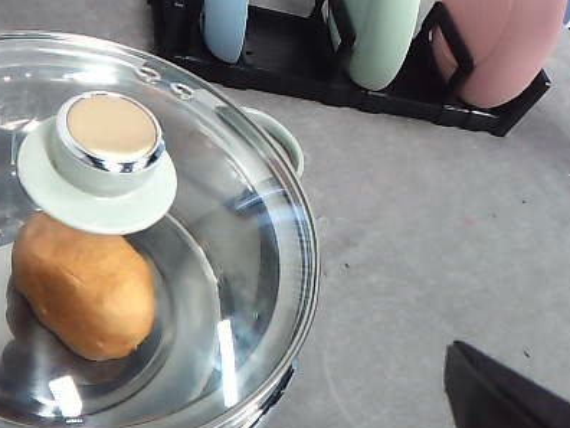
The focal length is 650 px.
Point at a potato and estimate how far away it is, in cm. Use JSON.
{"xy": [85, 284], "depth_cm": 33.5}
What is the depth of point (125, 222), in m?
0.282
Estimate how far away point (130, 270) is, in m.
0.347
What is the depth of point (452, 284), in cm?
57.3
